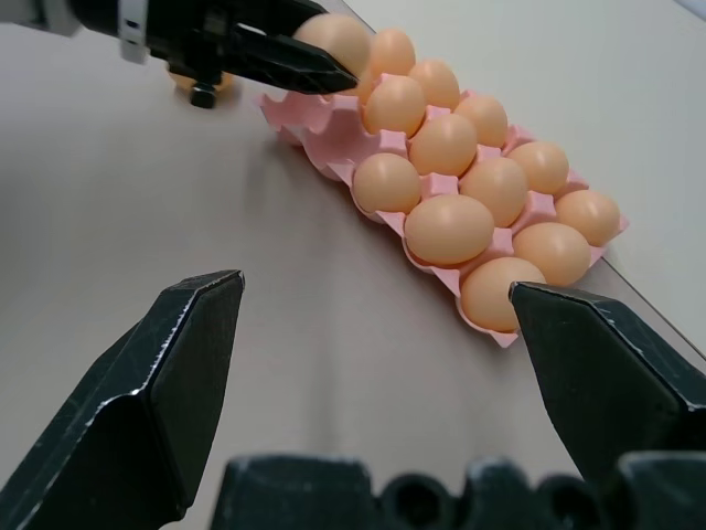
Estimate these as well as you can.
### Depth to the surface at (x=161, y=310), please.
2.7 in

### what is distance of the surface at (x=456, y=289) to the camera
9.4 in

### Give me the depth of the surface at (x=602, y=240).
10.5 in

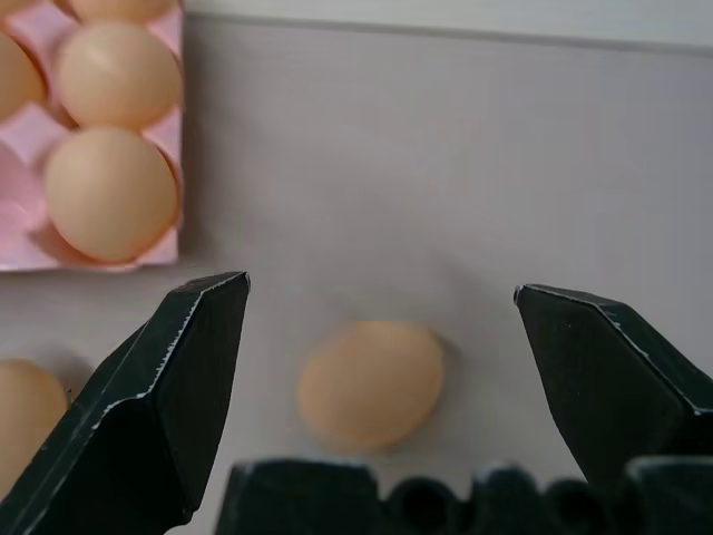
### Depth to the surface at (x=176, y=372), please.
2.4 in

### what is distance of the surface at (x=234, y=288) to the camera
3.7 in

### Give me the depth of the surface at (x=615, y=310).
2.8 in

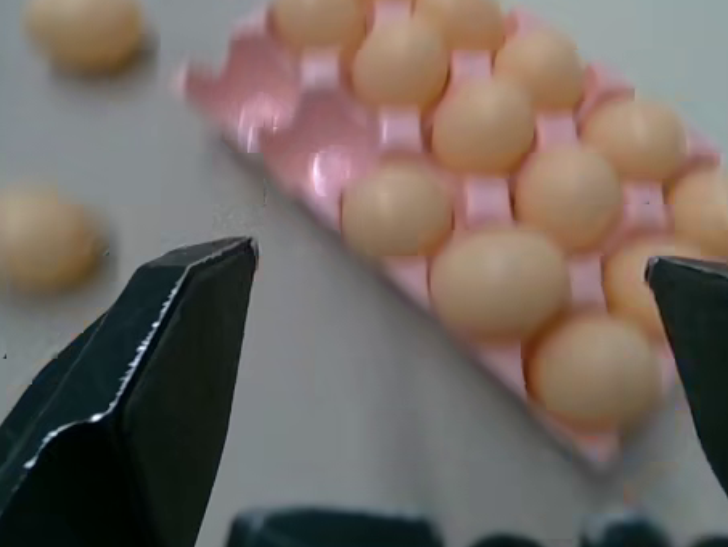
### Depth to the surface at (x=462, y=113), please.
9.6 in

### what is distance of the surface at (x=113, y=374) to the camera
2.5 in

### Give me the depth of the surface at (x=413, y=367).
10.0 in

